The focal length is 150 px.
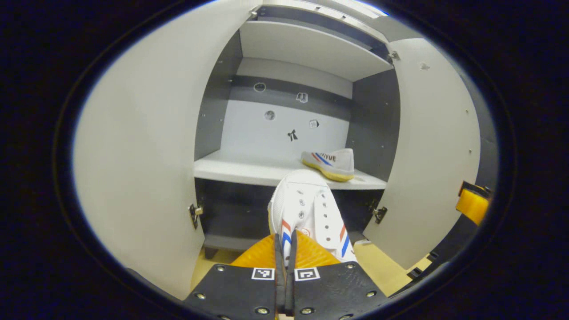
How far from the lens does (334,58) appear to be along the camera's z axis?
0.796 feet
